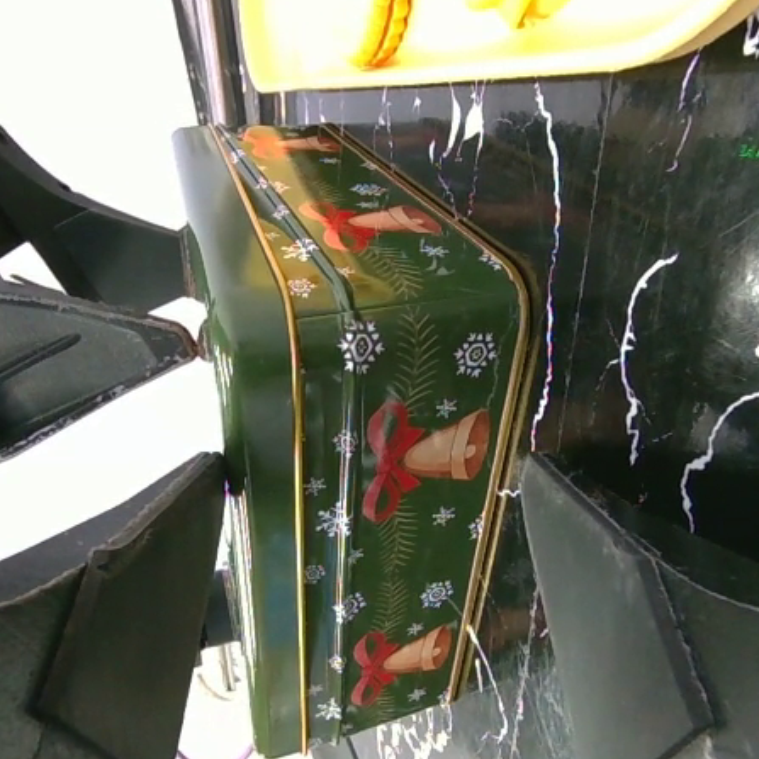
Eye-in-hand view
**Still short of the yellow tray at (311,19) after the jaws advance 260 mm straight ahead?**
No.

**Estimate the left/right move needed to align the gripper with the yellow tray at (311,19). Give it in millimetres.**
24 mm left.

